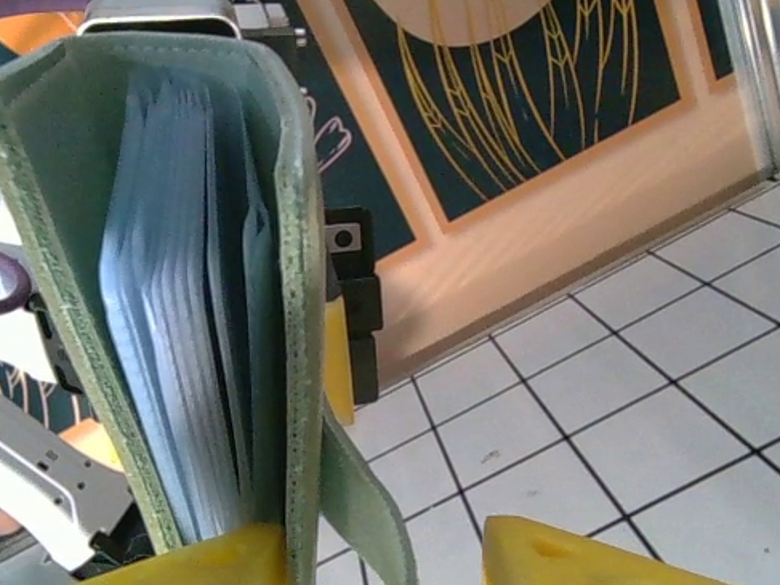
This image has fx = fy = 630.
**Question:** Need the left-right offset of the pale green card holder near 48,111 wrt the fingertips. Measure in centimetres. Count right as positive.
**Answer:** -3.5

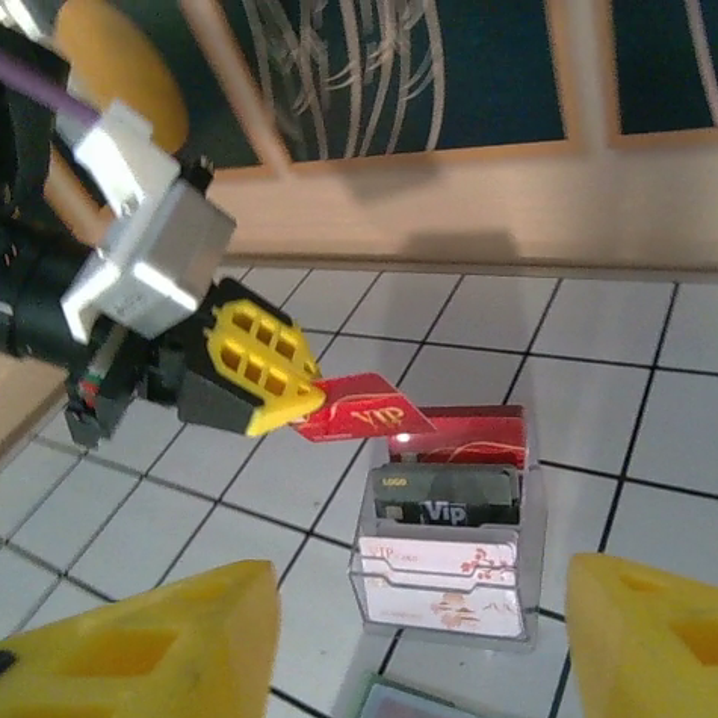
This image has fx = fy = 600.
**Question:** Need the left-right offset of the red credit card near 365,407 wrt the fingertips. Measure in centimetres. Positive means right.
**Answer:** -2.2

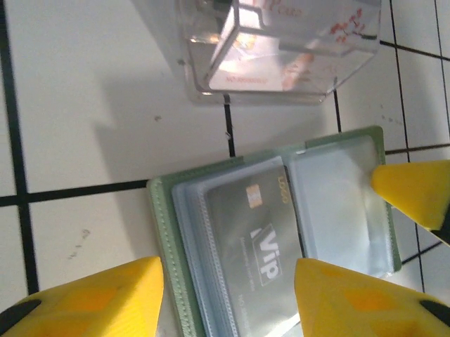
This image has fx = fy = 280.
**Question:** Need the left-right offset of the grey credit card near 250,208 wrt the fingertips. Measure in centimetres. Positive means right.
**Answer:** 1.3

